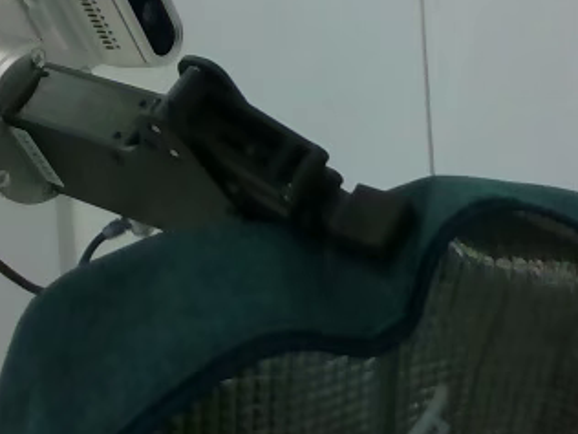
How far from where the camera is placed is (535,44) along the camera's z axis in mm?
591

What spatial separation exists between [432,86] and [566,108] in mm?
115

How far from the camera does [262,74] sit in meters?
0.865

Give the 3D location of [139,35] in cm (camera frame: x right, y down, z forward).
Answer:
(-6.6, -8.0, 48.8)

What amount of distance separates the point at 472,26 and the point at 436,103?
0.056 m

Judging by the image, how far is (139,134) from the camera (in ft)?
1.208

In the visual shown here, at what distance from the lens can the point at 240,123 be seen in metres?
0.347

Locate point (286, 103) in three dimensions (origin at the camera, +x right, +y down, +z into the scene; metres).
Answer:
(-0.002, -0.086, 0.836)

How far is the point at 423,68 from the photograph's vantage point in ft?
2.228

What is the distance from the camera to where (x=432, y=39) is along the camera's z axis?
669 millimetres

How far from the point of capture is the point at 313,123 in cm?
80.1

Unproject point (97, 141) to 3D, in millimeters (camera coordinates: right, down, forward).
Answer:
(-66, -26, 382)

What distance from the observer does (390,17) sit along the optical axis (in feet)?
2.317

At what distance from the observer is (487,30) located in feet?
2.044
